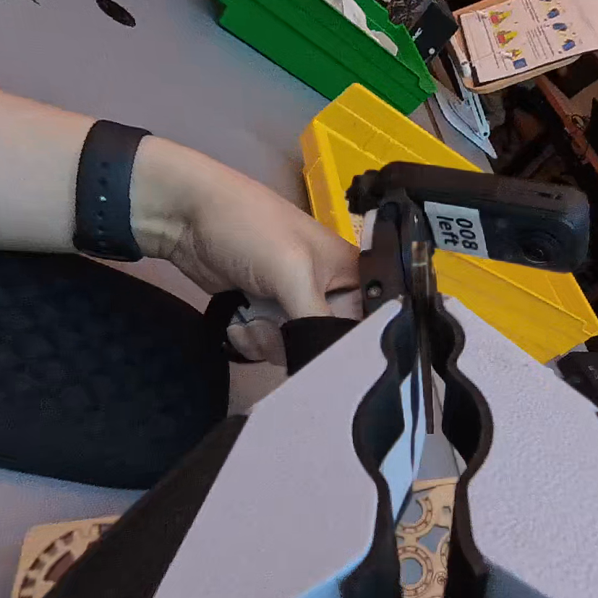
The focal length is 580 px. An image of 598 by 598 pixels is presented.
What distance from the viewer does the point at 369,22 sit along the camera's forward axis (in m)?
0.948

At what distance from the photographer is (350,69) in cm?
80.3

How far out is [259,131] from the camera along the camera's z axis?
0.640 meters

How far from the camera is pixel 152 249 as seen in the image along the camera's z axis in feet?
1.021

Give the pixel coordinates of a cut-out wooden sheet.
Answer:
(52, 566)

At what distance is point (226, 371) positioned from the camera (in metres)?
0.358

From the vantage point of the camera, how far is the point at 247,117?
2.132ft

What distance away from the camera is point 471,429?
0.303 feet

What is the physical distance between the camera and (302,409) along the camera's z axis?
0.319ft
